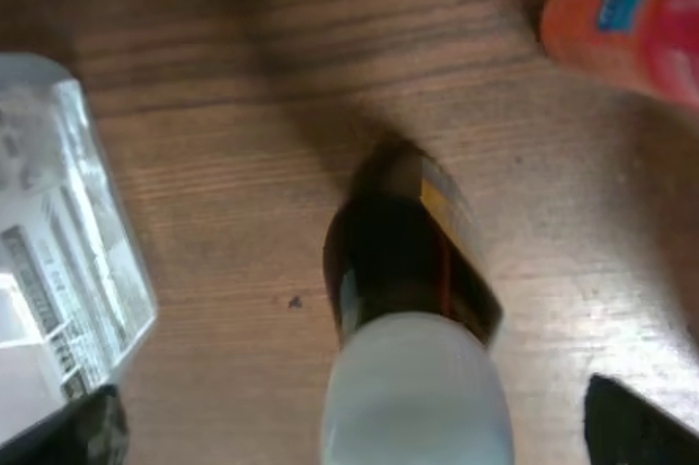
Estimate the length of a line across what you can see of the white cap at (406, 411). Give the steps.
True span ≈ 2.7 cm
Endpoints: (325, 411), (506, 411)
Span in pixels = 506 - 325 = 181 px
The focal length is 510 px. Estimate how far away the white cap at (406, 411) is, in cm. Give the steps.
Depth = focal length × true span / span in pixels = 510 × 2.7 / 181 = 7.6 cm
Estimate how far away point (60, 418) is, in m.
0.077
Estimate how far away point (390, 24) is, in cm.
15.6
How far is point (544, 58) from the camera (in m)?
0.153
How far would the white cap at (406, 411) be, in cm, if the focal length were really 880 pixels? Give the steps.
Depth = focal length × true span / span in pixels = 880 × 2.7 / 181 = 13.1 cm
